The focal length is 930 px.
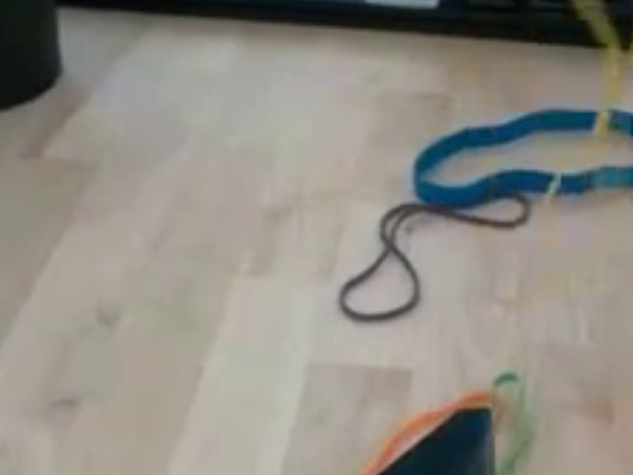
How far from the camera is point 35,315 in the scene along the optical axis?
48.0 centimetres

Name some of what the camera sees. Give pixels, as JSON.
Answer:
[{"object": "blue band", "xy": [539, 159]}, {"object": "dark band", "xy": [386, 266]}]

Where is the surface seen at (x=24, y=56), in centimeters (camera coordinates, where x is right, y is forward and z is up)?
(-15.9, 58.5, 10.2)

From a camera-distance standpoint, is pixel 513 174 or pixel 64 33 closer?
pixel 513 174

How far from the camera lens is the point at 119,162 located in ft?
1.83

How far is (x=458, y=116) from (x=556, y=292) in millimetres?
154

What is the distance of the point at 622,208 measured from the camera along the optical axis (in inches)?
19.55

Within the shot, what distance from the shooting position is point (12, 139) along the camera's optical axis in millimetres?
580

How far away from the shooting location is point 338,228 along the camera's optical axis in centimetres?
50.5

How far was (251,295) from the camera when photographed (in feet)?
1.56

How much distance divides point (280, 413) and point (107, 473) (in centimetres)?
7.3

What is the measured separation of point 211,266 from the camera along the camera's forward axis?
49.3 centimetres

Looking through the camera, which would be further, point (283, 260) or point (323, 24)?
point (323, 24)

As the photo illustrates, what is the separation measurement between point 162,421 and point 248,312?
0.07 meters

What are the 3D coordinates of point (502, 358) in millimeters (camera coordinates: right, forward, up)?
(87, 432, -57)

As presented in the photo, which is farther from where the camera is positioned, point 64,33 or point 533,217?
point 64,33

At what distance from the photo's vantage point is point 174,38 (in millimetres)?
647

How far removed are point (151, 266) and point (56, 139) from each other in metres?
0.12
